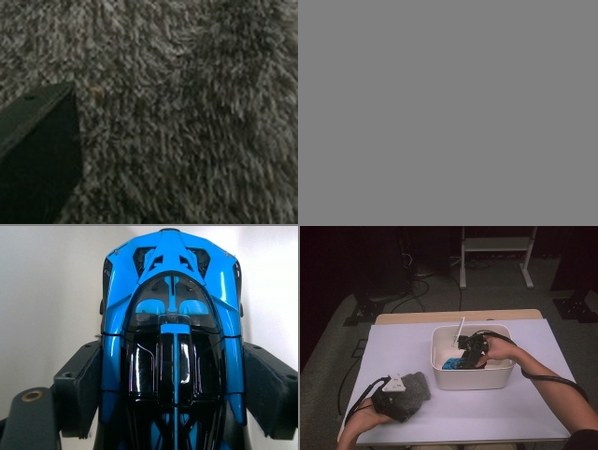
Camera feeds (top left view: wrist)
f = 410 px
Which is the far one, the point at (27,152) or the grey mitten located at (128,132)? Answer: The grey mitten located at (128,132).
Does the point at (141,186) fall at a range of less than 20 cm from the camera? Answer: Yep.
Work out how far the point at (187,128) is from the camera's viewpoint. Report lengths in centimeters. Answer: 12.0 cm.
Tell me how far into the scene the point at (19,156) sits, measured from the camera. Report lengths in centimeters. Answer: 7.5 cm.
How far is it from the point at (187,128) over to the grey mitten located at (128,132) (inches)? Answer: 0.7 in.
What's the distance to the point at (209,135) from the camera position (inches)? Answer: 4.6 in.
